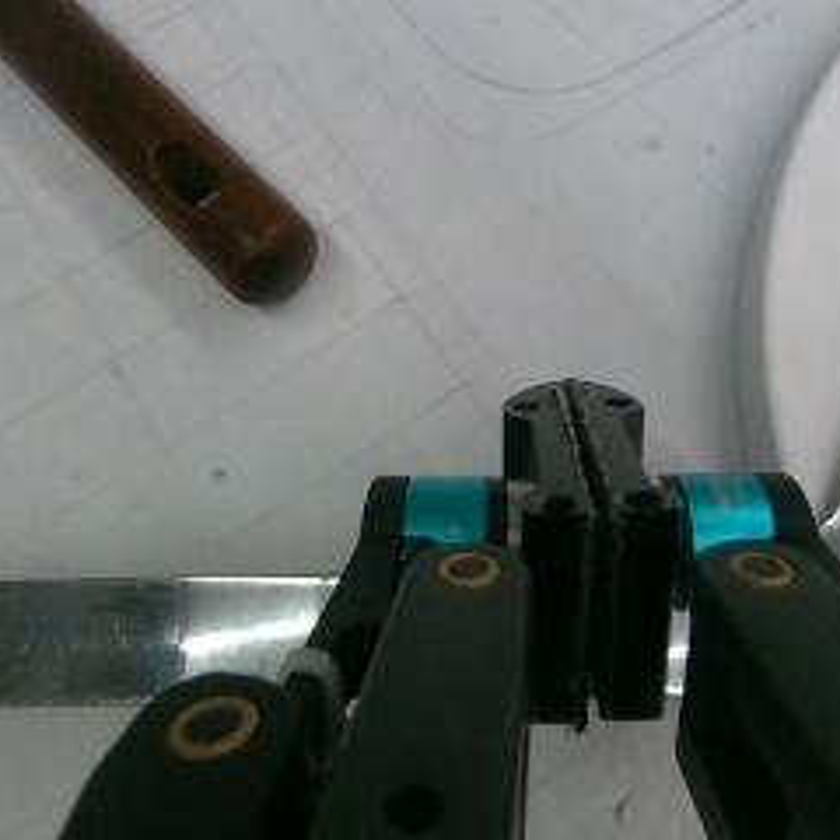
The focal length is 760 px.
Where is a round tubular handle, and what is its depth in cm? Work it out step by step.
Pixel: (225, 215)
Edge pixels: (106, 161), (170, 96)
Span in the image = sqrt((170 - 106)^2 + (161 - 96)^2) = 91 px
True span: about 1.5 cm
Depth = focal length * true span / span in the image = 760 * 1.5 / 91 = 12.5 cm
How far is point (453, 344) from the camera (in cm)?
13.2
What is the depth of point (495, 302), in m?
0.134
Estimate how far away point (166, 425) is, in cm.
13.0
